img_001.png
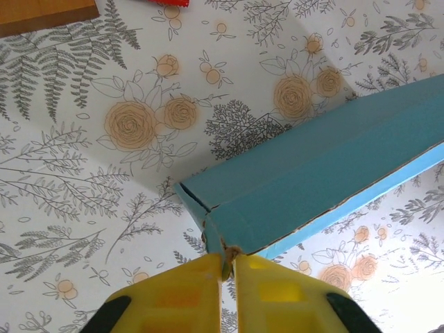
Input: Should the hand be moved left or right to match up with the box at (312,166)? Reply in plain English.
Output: Easy: right.
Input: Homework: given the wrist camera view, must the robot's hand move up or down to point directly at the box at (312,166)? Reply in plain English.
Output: That's a move up.
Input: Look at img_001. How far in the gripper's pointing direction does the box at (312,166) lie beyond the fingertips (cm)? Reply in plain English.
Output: About 4.3 centimeters, forward only.
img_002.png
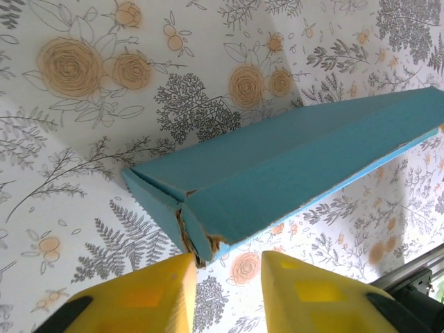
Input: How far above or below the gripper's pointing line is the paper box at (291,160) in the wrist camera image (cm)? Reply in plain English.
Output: Looks like 1.5 centimeters up.
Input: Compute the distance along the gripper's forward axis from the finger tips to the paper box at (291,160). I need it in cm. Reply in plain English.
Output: 5.7 centimeters more.
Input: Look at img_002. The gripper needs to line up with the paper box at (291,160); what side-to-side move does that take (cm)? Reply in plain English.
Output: Just about 3.2 centimeters to the right.
